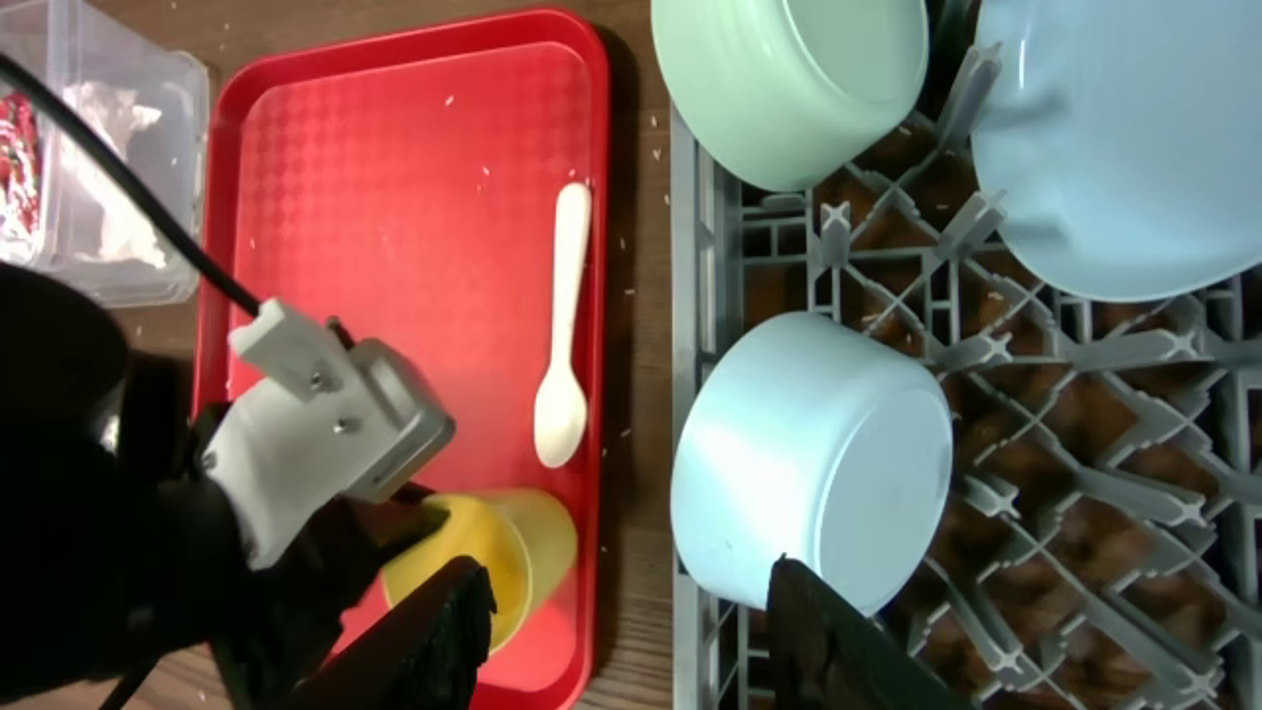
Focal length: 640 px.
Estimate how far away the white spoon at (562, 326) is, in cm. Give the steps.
Real span ≈ 15.6 cm
Edge pixels: (559, 466), (565, 188)
Span in pixels = √((565 − 559)² + (466 − 188)²) = 278 px
Distance = focal length × real span ÷ span in pixels = 640 × 15.6 ÷ 278 = 35.9 cm
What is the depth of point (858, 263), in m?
0.31
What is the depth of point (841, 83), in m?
0.23
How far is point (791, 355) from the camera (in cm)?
21.7
